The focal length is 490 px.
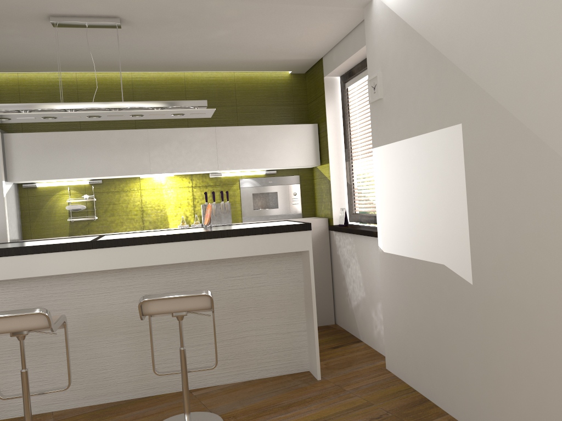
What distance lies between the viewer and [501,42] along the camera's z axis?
2.19 meters

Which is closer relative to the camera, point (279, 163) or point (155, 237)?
point (155, 237)

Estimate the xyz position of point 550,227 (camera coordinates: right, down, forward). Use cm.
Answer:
(111, 7, 200)

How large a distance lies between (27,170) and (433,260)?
141 inches

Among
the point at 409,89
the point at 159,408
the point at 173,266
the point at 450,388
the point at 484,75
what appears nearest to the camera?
the point at 484,75

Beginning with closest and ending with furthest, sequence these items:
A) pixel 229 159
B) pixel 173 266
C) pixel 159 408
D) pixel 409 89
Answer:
pixel 409 89 < pixel 159 408 < pixel 173 266 < pixel 229 159

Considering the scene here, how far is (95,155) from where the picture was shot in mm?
4508

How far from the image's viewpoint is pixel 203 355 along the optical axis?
11.5 feet

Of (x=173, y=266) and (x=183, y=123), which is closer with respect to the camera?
(x=173, y=266)

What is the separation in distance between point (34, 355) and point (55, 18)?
7.45 feet

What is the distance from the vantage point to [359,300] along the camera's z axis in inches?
170

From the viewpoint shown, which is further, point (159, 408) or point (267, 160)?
point (267, 160)

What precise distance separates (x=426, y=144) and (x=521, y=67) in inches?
32.7

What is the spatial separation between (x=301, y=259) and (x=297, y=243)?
263 millimetres

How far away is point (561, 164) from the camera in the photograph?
1.92 metres

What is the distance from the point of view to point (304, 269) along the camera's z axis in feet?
11.8

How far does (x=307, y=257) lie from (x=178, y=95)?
247 centimetres

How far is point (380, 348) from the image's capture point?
397cm

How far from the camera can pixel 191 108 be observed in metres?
3.51

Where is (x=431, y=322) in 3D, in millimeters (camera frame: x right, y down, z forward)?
(915, 682, 2955)

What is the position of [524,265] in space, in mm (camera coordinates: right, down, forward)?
(1080, 245, 2159)

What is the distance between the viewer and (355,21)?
3.82m

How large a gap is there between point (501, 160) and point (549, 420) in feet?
3.77
